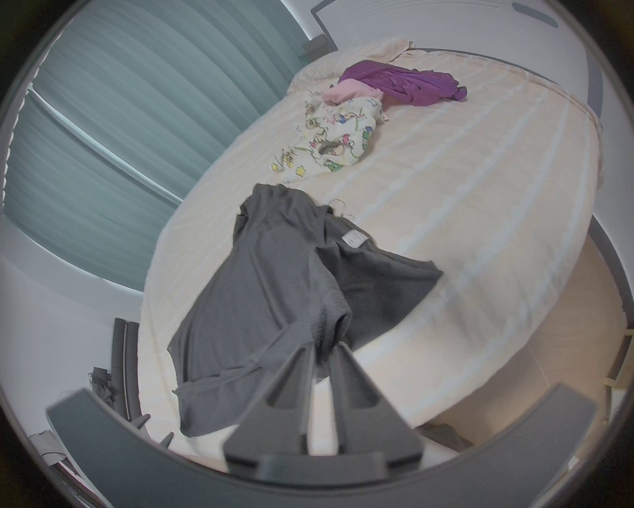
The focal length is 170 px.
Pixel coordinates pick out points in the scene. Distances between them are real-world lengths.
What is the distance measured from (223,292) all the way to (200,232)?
355mm

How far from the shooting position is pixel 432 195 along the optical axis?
199 mm

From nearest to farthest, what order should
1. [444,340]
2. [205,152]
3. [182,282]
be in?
[444,340] → [182,282] → [205,152]

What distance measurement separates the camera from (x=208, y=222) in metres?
0.543

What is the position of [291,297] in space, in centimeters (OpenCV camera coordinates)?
(-3.7, 6.2, 24.4)

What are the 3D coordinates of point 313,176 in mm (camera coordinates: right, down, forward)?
(-6, -158, 331)

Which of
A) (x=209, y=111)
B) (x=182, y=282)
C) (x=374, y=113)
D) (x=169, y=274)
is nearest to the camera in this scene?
(x=374, y=113)

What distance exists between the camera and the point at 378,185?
9.79 inches

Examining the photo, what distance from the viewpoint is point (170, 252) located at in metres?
0.710

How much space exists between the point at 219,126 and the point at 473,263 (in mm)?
1694

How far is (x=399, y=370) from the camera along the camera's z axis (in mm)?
146

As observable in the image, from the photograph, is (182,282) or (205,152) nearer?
(182,282)

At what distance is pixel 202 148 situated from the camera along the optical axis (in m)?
1.124

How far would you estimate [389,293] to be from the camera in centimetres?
17.2

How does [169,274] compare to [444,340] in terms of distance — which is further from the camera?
[169,274]

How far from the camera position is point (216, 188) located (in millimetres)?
670

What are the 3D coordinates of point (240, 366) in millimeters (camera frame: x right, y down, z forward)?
(-125, 182, 235)

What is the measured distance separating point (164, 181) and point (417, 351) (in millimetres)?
1887

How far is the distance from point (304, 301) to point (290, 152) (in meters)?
0.322

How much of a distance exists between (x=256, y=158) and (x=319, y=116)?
0.325 meters

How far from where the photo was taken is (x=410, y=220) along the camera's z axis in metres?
0.205

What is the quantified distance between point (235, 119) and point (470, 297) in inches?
66.89

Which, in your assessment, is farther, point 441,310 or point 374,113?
point 374,113
